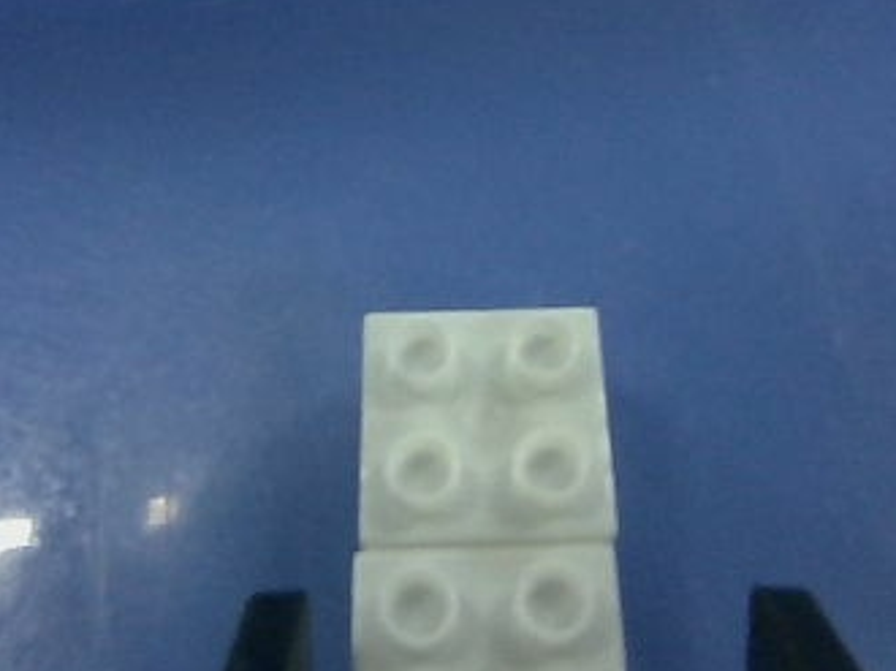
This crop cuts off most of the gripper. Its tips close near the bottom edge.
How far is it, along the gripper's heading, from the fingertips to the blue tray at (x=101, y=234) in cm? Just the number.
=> 4.3
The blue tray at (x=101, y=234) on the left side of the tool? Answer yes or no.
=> Yes
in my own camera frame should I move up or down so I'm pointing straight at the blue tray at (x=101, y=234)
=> up
